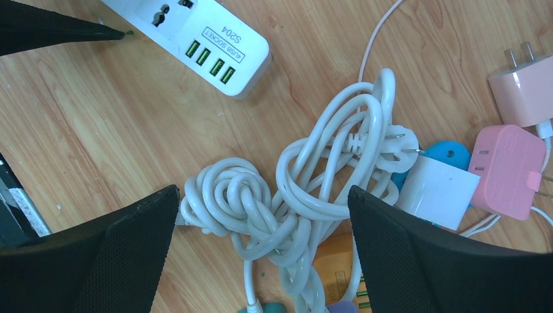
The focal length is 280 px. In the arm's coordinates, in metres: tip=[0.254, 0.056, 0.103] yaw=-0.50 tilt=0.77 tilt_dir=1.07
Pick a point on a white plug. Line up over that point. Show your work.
White plug: at (440, 186)
Where the gripper would land: (266, 168)
Error right in the picture ≈ 0.121 m
Error up in the picture ≈ -0.006 m
Picture right, in the arm's axes = (cos(yaw), sin(yaw)) = (cos(-0.50), sin(-0.50)) = (0.878, -0.479)
Picture up, in the arm's axes = (-sin(yaw), cos(yaw)) = (0.479, 0.878)
Move = error right · picture right + error up · picture up = 0.121 · (0.878, -0.479) + (-0.006) · (0.479, 0.878) = (0.103, -0.063) m
New position = tip + move = (0.254, 0.056) + (0.103, -0.063) = (0.357, -0.007) m
Distance to move = √(0.103² + (-0.063)²) = 0.121 m
Lined up already (within 0.02 m)? 0.121 ≥ 0.02, so no
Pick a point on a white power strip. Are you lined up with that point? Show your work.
White power strip: at (190, 26)
Where the gripper would land: (266, 168)
Error right in the picture ≈ -0.053 m
Error up in the picture ≈ 0.105 m
Picture right, in the arm's axes = (cos(yaw), sin(yaw)) = (cos(-0.50), sin(-0.50)) = (0.878, -0.479)
Picture up, in the arm's axes = (-sin(yaw), cos(yaw)) = (0.479, 0.878)
Move = error right · picture right + error up · picture up = -0.053 · (0.878, -0.479) + 0.105 · (0.479, 0.878) = (0.004, 0.118) m
New position = tip + move = (0.254, 0.056) + (0.004, 0.118) = (0.258, 0.174) m
Distance to move = √(0.004² + 0.118²) = 0.118 m
Lined up (within 0.02 m)? 0.118 ≥ 0.02, so no
